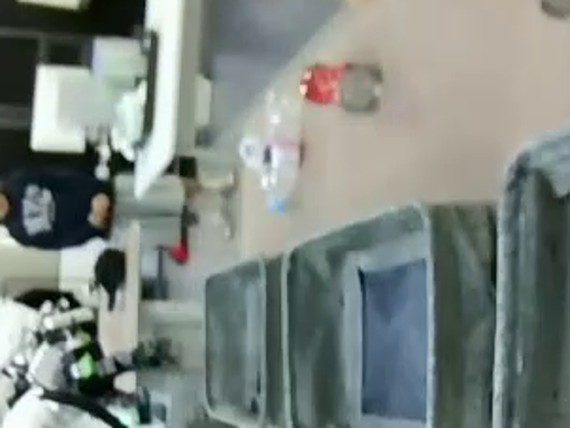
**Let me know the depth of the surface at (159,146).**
Around 198.5 centimetres.

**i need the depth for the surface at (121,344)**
Around 240.2 centimetres.

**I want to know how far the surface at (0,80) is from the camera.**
Its depth is about 549.2 centimetres.

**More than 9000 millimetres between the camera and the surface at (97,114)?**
No.

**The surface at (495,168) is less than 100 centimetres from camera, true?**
Yes.

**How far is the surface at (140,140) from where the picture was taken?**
The depth is 221.3 centimetres.

